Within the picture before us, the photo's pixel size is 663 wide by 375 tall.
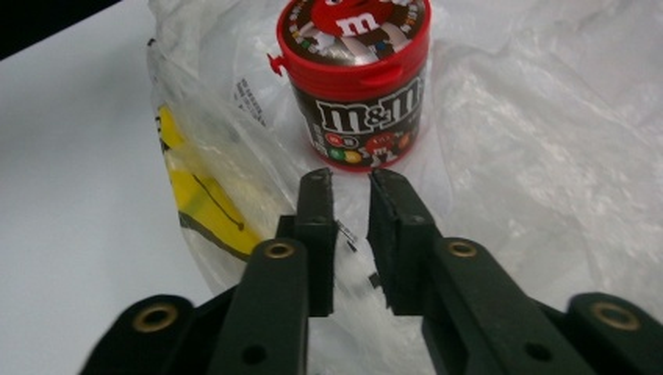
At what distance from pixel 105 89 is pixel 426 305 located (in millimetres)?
288

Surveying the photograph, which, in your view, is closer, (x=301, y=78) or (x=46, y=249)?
(x=301, y=78)

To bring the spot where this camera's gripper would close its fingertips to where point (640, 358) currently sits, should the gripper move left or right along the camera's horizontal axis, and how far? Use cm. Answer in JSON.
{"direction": "right", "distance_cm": 3.5}

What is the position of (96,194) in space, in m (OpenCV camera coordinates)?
(-0.147, 0.005, 0.212)

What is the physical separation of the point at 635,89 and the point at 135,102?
0.32 metres

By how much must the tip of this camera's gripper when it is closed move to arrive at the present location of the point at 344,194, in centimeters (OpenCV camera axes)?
(-0.1, -0.3, 6.8)

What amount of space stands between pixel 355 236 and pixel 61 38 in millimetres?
338

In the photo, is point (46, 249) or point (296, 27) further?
point (46, 249)

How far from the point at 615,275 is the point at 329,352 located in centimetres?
12.7

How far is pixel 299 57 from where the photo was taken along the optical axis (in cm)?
13.3

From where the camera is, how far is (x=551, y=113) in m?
0.19

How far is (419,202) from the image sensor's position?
84 mm

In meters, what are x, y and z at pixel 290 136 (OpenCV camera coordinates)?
(-0.023, -0.029, 0.196)

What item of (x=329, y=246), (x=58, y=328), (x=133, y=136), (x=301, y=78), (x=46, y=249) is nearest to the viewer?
(x=329, y=246)

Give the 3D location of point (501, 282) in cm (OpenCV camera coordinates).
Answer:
(3.1, 1.7, 6.1)

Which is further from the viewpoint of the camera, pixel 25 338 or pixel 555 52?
pixel 555 52

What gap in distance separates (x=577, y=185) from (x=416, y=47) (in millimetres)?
110

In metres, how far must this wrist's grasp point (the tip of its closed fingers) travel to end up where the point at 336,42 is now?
0.07

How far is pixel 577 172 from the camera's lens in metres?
0.17

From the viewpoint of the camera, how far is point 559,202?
163mm

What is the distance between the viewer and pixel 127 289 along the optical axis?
17.6cm

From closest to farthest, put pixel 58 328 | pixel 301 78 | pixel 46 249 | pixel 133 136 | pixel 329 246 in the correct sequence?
pixel 329 246 → pixel 301 78 → pixel 58 328 → pixel 46 249 → pixel 133 136

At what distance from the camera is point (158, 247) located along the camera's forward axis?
18.5cm

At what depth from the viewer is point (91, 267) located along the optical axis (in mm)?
186

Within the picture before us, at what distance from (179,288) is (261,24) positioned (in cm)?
16.9

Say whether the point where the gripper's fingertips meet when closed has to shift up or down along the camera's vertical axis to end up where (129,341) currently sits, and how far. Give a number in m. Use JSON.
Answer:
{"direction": "down", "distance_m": 0.017}

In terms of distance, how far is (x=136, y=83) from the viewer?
10.19 inches
